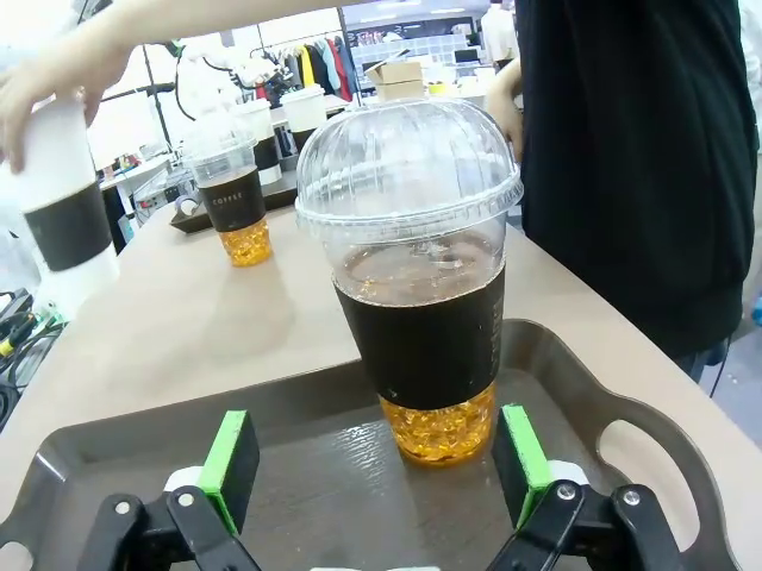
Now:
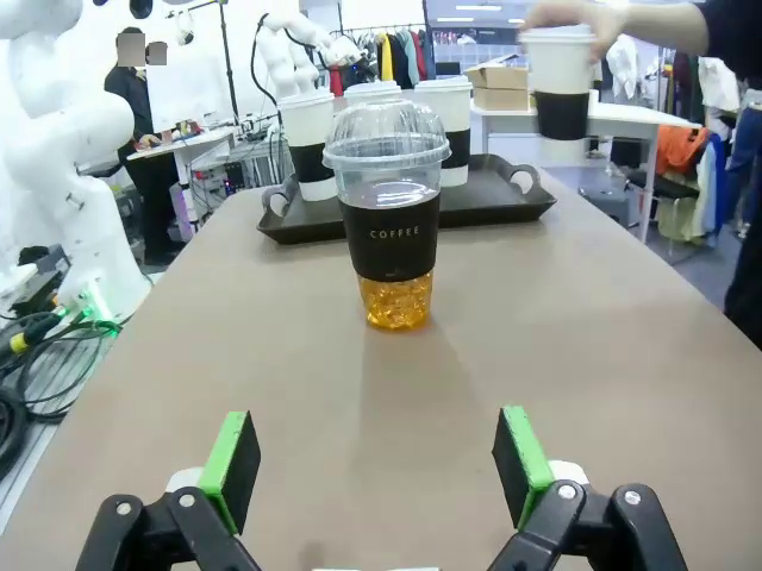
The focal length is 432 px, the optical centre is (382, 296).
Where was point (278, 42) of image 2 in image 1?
[198, 70]
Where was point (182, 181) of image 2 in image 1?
[128, 212]
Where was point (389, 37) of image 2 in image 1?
[307, 47]
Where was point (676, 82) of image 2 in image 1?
hidden
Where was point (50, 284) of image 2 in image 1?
[24, 305]
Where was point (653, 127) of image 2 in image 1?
hidden
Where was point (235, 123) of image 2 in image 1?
[168, 150]
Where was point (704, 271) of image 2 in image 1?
hidden
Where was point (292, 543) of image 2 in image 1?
[165, 370]
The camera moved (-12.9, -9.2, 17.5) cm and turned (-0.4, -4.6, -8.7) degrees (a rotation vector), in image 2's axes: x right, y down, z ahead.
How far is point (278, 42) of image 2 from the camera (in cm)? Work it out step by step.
Same point in image 1: (198, 70)
Lens distortion: too large to triangulate
Depth ≈ 200.5 cm
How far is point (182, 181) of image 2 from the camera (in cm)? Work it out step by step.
Same point in image 1: (128, 212)
Lens distortion: too large to triangulate
Depth ≈ 228.0 cm
